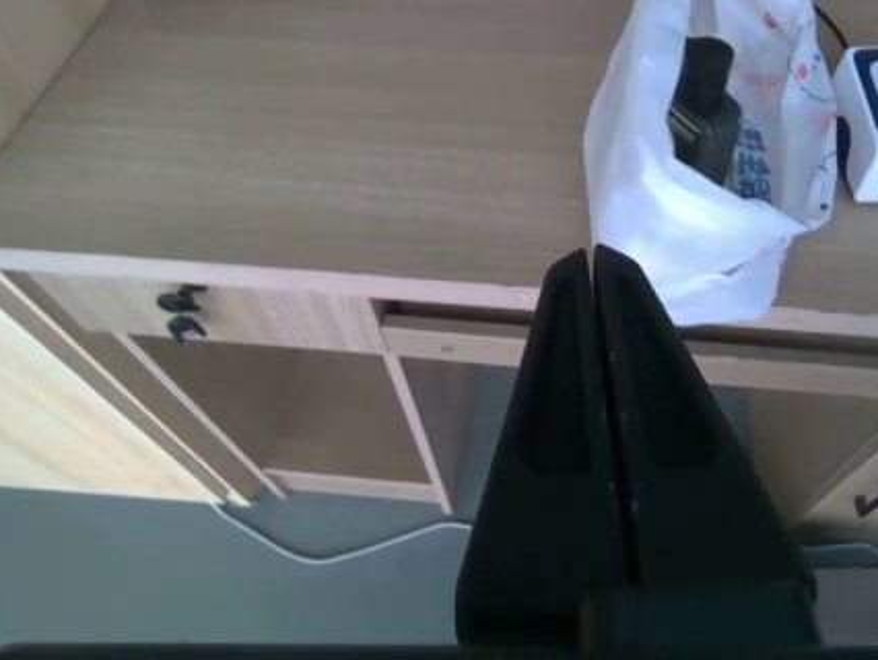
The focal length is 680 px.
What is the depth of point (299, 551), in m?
1.097
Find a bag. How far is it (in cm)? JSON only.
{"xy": [722, 258], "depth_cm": 42.8}
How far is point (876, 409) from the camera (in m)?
0.723
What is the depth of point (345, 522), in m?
1.122
